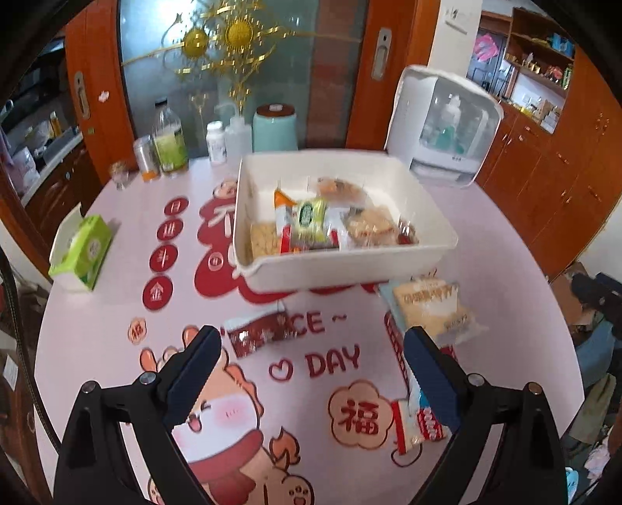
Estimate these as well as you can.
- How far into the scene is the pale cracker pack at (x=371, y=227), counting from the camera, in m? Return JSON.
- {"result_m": 0.373}
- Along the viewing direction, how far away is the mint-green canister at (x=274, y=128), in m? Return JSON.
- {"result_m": 0.448}
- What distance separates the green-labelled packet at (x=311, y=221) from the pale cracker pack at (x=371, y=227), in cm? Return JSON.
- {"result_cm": 10.6}
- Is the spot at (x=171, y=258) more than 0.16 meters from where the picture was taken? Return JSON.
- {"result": true}
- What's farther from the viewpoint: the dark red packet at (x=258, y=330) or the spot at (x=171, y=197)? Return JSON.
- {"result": "spot at (x=171, y=197)"}
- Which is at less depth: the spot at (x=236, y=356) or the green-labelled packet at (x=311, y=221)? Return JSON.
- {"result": "spot at (x=236, y=356)"}
